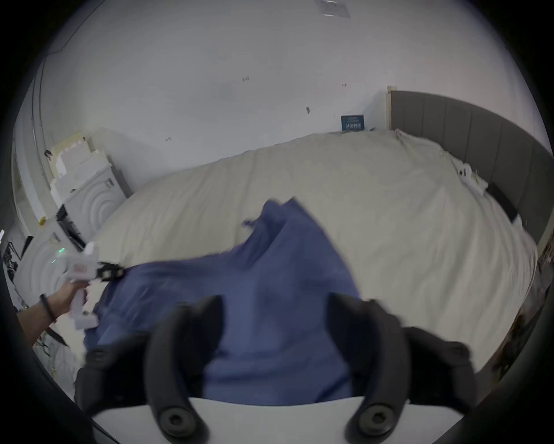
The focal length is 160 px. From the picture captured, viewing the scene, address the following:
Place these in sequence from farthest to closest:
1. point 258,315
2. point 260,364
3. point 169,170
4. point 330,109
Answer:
point 169,170 > point 330,109 > point 258,315 > point 260,364

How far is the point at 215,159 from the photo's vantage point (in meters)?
1.053

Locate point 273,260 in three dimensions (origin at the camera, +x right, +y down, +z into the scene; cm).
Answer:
(-0.6, 5.8, 24.6)

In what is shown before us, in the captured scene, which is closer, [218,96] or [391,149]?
[391,149]

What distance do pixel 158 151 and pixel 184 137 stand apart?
10.27 inches

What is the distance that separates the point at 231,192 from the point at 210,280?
1.092ft

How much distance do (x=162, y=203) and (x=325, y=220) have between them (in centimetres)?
65.5

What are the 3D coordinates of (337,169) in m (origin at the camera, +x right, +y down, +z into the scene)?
(0.195, -0.171, 0.495)

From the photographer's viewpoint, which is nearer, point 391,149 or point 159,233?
point 159,233

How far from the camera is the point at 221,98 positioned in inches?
31.45

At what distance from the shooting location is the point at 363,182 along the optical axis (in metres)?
0.411

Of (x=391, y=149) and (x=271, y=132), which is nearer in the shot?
(x=391, y=149)

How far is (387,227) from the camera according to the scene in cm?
28.4

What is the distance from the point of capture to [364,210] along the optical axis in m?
0.332

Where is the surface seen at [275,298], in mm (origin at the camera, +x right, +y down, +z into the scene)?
(-2, 102, 205)

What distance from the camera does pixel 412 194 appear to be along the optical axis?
0.331 m

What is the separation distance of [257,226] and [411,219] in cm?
34.0

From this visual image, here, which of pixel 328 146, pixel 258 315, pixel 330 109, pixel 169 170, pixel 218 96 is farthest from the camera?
pixel 169 170

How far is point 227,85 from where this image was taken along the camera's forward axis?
2.473 feet

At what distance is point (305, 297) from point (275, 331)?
5.8 centimetres

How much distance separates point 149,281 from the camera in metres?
0.250

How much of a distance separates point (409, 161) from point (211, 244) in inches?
27.45

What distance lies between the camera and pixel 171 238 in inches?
15.35
